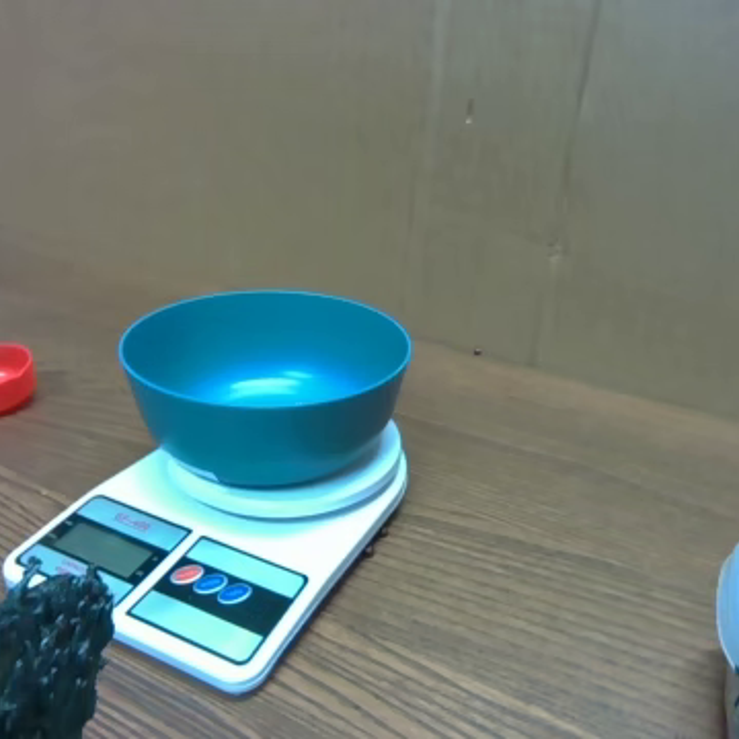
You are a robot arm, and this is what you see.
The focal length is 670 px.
1. If air were blown at the white scale near 187,575 from the outside inward toward the photo's middle, which way would the white scale near 187,575 be pushed, left or right?
right
2. If the camera wanted to lean toward the white scale near 187,575, which way would it lean, right or left?
left
